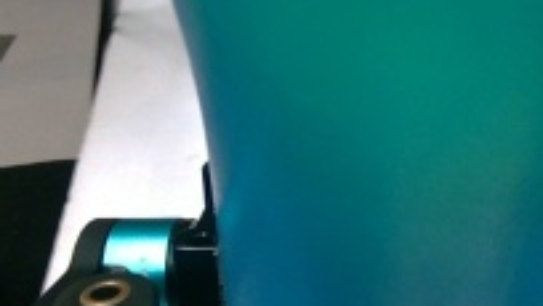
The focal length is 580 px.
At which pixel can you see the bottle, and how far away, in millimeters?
(459, 102), 47 millimeters

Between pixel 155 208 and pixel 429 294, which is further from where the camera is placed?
pixel 155 208

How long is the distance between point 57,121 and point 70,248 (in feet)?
4.848

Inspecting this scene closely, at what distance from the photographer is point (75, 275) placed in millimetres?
84

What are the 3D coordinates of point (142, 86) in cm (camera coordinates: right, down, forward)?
(-7.8, -4.1, 36.6)

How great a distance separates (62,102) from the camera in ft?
5.670

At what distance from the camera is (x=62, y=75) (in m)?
1.832

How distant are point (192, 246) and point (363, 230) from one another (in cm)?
3.7

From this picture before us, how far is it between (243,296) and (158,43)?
1.148 feet

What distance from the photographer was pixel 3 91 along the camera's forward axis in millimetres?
1795

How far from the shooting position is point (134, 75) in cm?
37.5

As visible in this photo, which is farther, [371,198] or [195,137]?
[195,137]

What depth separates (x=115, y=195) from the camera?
0.298 meters

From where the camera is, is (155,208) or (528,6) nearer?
(528,6)

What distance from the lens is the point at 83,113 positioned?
1.675m

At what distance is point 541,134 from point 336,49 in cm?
1.9

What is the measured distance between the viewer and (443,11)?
4.3cm

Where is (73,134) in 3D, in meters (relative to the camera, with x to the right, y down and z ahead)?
(-0.527, -0.050, 1.614)
